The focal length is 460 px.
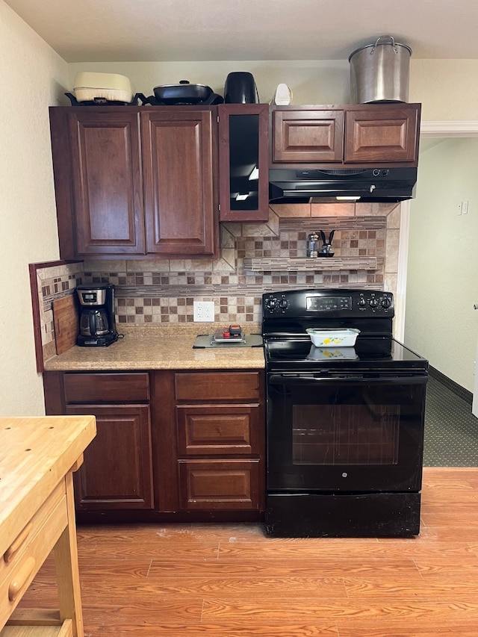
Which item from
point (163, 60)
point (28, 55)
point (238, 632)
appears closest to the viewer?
point (238, 632)

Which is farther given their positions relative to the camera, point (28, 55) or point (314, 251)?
point (314, 251)

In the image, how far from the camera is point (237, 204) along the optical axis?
2.38 metres

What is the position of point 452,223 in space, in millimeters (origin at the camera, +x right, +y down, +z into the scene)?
(1918, -850, 4156)

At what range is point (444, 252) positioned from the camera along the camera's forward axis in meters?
4.31

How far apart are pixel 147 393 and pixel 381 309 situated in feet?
4.62

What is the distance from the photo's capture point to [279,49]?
2420mm

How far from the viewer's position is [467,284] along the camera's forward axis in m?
3.88

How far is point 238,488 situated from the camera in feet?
7.61

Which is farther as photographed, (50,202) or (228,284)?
(228,284)

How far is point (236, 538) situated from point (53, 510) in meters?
1.33

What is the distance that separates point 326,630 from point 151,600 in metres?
0.71

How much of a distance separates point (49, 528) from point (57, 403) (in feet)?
3.83

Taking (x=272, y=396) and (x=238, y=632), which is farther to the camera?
(x=272, y=396)

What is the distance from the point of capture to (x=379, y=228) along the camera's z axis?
2.70 meters

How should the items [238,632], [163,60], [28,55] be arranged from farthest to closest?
[163,60]
[28,55]
[238,632]

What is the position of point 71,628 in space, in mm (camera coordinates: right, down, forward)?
(-480, 888, 1328)

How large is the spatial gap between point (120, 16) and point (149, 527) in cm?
242

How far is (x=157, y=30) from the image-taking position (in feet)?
7.13

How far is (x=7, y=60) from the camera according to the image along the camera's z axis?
6.30 feet

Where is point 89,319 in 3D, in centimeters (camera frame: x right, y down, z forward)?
(-81, 0, 252)

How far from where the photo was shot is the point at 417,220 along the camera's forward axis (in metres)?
4.92

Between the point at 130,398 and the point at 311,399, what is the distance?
2.87 ft
